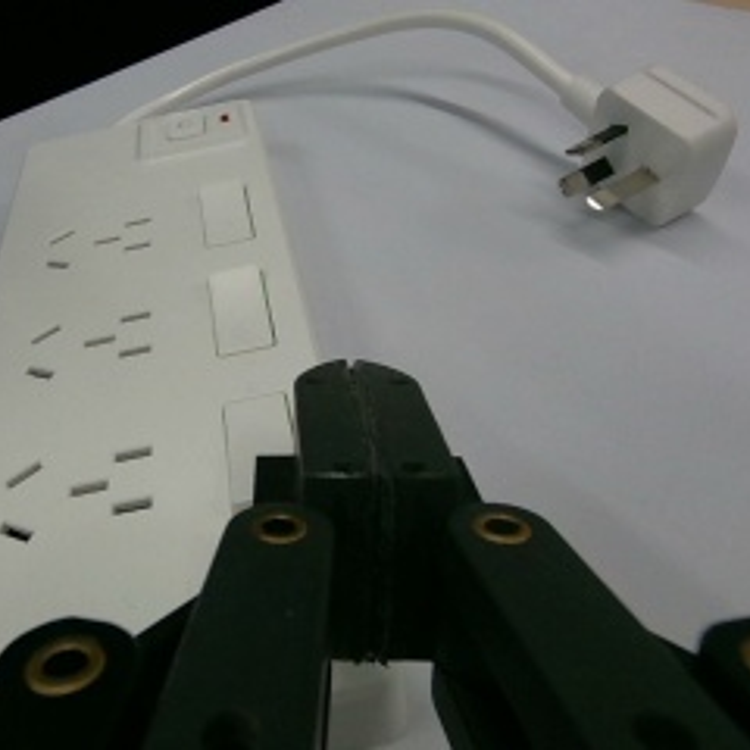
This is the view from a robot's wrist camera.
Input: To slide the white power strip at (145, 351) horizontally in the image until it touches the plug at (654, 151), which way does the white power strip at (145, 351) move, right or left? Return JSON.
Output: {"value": "right"}
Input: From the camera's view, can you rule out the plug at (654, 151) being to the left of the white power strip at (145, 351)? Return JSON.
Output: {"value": "yes"}
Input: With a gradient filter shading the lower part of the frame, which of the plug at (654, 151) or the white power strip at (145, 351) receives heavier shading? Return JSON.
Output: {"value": "the white power strip"}
